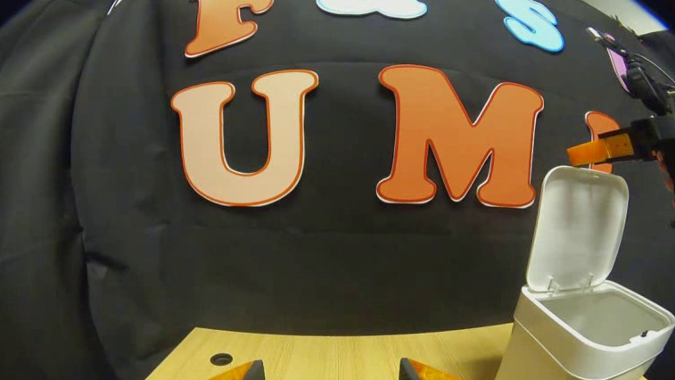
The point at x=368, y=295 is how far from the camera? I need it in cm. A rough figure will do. 58 cm.
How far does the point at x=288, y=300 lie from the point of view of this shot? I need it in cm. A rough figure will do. 59 cm.
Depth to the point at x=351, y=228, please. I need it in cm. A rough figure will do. 56 cm.
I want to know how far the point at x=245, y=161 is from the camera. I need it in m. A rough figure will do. 0.53 m.
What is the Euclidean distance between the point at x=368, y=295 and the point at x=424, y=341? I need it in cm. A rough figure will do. 20 cm.
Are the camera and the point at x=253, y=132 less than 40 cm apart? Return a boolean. False
